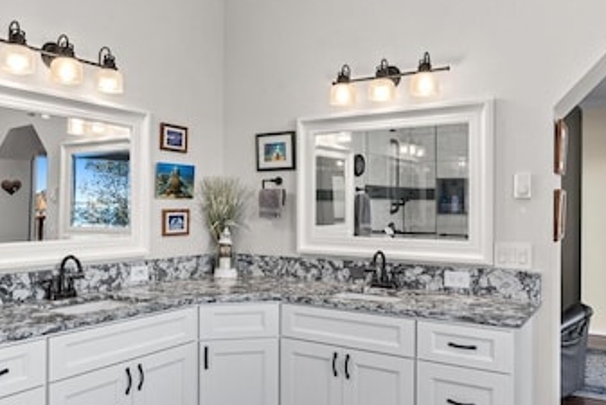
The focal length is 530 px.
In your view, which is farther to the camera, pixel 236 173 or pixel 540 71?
pixel 236 173

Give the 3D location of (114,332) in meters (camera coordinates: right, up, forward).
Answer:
(-0.78, -0.54, 2.15)

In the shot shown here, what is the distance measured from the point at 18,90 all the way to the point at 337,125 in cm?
166

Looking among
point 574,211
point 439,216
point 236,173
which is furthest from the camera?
point 574,211

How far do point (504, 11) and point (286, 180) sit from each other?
148 centimetres

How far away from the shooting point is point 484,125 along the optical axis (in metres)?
2.68

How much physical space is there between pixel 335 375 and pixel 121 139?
1.67 m

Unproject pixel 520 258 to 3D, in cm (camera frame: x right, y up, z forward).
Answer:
(105, -27, 259)

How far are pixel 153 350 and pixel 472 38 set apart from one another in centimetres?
216

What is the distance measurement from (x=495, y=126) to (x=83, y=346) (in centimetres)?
213

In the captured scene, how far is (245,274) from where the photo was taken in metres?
3.43

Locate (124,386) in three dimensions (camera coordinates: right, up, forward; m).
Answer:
(-0.75, -0.77, 2.18)

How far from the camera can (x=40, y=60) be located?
98.6 inches

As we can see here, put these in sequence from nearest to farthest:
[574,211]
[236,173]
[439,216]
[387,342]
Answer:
[387,342]
[439,216]
[236,173]
[574,211]

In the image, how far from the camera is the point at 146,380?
2279mm

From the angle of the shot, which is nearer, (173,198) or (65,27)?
(65,27)

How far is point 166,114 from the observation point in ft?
10.3

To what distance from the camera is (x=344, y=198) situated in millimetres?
3133

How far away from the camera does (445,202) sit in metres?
2.83

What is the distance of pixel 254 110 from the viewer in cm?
345

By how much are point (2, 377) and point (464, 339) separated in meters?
1.74

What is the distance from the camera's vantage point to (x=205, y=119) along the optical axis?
11.3 feet

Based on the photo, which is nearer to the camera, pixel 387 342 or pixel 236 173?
pixel 387 342
